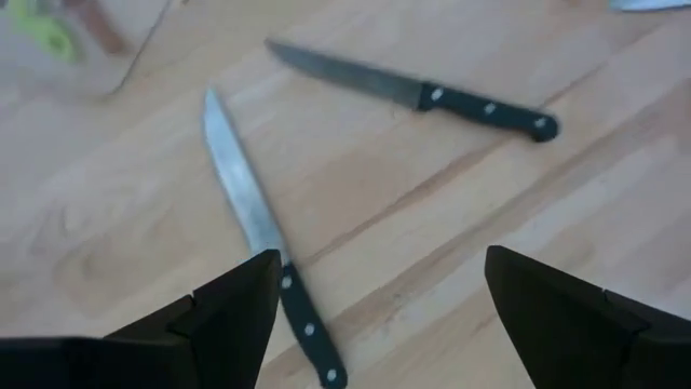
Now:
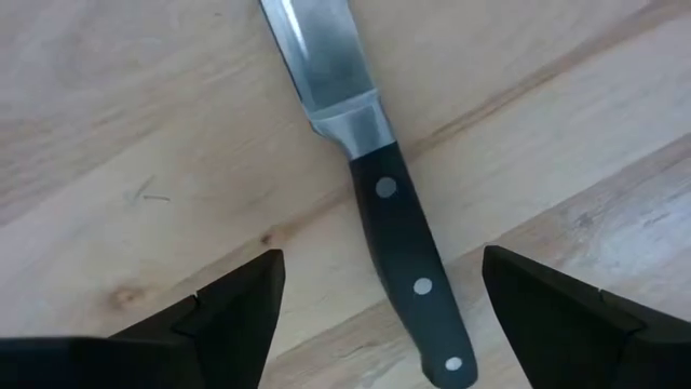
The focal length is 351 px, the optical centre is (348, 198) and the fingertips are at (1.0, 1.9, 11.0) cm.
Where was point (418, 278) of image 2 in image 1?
[306, 323]
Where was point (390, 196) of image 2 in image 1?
[288, 287]
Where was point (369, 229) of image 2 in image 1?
[282, 303]
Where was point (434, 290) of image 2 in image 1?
[316, 331]
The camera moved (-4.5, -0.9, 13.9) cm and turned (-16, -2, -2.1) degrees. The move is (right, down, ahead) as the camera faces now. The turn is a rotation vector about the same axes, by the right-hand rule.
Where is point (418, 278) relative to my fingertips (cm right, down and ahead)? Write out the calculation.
In image 1: (306, 323)
Lens distortion: small
With the camera's turn undone = (306, 323) rotated by (16, 2, 2.1) degrees = (318, 219)
Shift in x = 318 - 418 = -100 px
Pixels from centre = 318 - 348 = -30 px
Depth = (focal length × move right - pixels from centre × move ahead) / shift = (351 × (-4.5) - (-30) × 13.9) / (-100) = (-1579.5 - (-417)) / (-100) = -1162.5 / (-100) = 11.6 cm
Right of the camera = (x - centre x) × depth / focal length = (418 - 348) × 11.6 / 351 = 2.3 cm
Down from the camera = (y - centre y) × depth / focal length = (278 - 198) × 11.6 / 351 = 2.6 cm
Offset = (right, down, depth) - fingertips = (2.3, 2.6, 11.6) - (1.0, 1.9, 11.0) = (1.3, 0.7, 0.6) cm
Would closing now pinch that exact spot? yes
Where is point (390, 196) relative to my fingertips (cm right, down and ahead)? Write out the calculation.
In image 1: (288, 287)
Lens distortion: small
With the camera's turn undone = (288, 287) rotated by (16, 2, 2.1) degrees = (301, 185)
Shift in x = 301 - 390 = -89 px
Pixels from centre = 301 - 348 = -47 px
Depth = (focal length × move right - pixels from centre × move ahead) / shift = (351 × (-4.5) - (-47) × 13.9) / (-89) = (-1579.5 - (-653.3)) / (-89) = -926.2 / (-89) = 10.4 cm
Right of the camera = (x - centre x) × depth / focal length = (390 - 348) × 10.4 / 351 = 1.2 cm
Down from the camera = (y - centre y) × depth / focal length = (196 - 198) × 10.4 / 351 = -0.1 cm
Offset = (right, down, depth) - fingertips = (1.2, -0.1, 10.4) - (1.0, 1.9, 11.0) = (0.2, -2.0, -0.6) cm
Would closing now pinch that exact spot? no
